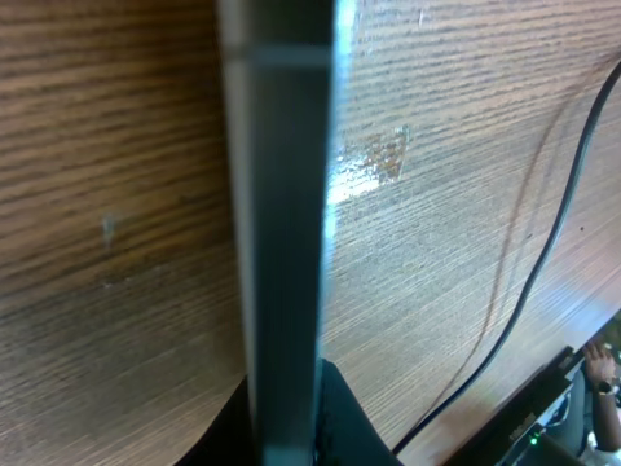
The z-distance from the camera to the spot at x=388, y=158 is 5.1 inches.
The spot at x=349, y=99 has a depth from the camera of 4.2 inches.
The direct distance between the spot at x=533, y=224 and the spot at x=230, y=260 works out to 7.5 inches.
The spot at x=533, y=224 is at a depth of 9.2 inches.
